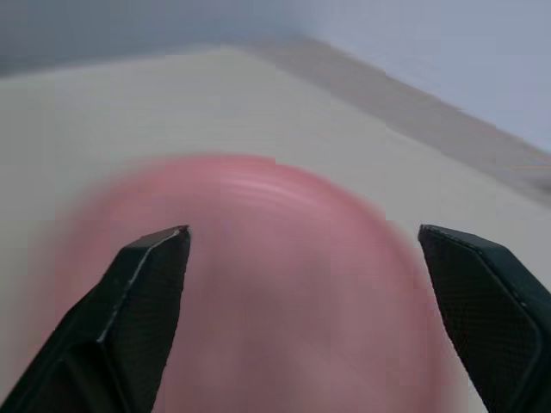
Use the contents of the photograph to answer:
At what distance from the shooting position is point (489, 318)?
0.227 feet

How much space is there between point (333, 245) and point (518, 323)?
174mm

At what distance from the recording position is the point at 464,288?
7.8cm

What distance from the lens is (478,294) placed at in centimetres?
7.2

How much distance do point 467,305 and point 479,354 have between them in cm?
1.0

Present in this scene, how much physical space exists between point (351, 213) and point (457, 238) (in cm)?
18.2

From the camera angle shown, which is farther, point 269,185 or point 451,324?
point 269,185

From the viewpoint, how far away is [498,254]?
0.073 metres

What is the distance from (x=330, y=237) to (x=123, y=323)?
0.624ft

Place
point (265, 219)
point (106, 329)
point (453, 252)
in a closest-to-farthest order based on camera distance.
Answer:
point (106, 329) < point (453, 252) < point (265, 219)

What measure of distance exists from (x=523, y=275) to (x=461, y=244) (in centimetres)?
1.5

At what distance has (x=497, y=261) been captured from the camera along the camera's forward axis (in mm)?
70

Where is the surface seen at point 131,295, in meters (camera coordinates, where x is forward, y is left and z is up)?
(0.064, 0.027, -0.017)

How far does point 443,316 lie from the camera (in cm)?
9.0

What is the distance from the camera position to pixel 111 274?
0.221 ft

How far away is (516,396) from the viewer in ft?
0.202

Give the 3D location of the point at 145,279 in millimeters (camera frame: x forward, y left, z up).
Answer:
(70, 27, -15)

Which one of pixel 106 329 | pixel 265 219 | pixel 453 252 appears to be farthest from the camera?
pixel 265 219

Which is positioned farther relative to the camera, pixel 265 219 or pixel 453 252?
pixel 265 219

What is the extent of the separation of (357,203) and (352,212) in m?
0.013

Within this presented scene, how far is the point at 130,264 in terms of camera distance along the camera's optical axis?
0.069 meters

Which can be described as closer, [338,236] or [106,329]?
[106,329]

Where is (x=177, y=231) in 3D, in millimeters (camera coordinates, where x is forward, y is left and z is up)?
(94, 27, -7)
